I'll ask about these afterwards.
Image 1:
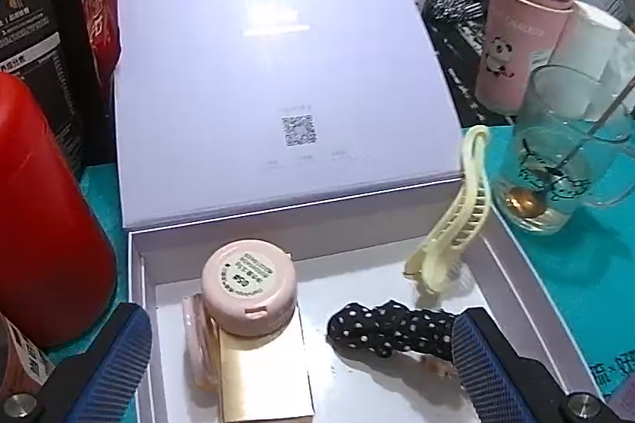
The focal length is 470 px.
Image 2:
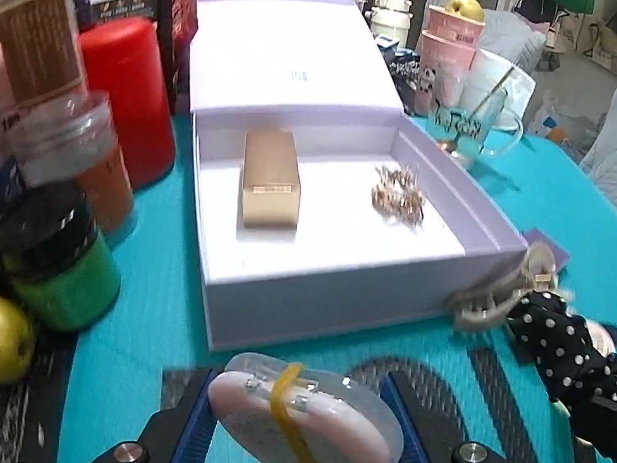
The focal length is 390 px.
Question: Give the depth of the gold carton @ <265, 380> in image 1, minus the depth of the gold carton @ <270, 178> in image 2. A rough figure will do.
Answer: -8 cm

